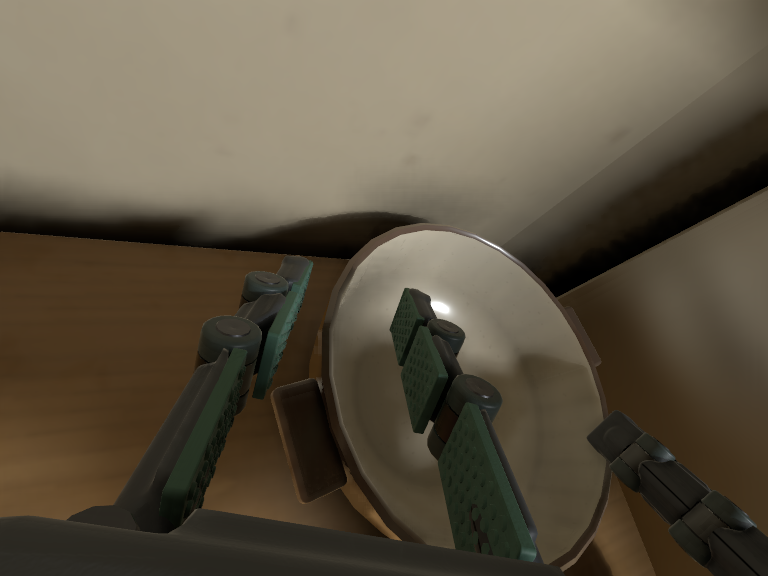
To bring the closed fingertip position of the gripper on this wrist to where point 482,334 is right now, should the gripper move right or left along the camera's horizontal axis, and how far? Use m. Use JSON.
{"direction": "right", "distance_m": 0.096}

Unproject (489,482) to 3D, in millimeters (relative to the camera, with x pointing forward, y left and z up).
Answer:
(87, -24, -43)

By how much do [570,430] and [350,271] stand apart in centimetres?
19.6

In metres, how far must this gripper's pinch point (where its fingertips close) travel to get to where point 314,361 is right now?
0.056

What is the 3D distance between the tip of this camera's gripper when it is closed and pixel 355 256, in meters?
0.061

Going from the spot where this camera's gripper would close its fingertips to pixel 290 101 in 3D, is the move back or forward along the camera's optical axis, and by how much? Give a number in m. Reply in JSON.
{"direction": "forward", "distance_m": 0.023}

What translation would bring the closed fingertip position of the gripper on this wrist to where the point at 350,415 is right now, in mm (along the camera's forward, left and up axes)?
(77, 8, -69)

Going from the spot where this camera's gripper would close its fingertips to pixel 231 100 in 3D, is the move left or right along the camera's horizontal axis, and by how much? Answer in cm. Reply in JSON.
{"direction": "left", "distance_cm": 5.9}

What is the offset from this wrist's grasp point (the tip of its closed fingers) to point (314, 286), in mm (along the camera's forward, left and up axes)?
(121, 38, 13)

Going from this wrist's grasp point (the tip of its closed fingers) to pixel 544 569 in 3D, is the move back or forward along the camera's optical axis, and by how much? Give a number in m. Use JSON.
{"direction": "back", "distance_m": 0.114}

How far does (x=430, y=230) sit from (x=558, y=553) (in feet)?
0.646

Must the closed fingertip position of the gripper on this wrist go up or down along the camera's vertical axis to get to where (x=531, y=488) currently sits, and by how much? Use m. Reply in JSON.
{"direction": "down", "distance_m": 0.125}

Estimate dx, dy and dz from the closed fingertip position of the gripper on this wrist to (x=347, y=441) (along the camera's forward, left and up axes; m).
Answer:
(0.002, 0.002, -0.056)

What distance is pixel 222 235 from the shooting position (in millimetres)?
281

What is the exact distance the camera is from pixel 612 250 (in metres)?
0.455

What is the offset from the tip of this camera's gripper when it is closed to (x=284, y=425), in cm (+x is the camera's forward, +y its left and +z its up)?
(0.0, 3.0, -4.8)

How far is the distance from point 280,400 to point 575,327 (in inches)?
8.80

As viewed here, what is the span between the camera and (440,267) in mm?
304

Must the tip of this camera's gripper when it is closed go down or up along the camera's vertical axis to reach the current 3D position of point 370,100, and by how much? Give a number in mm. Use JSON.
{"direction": "up", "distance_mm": 109}

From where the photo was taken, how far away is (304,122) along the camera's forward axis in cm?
20.6
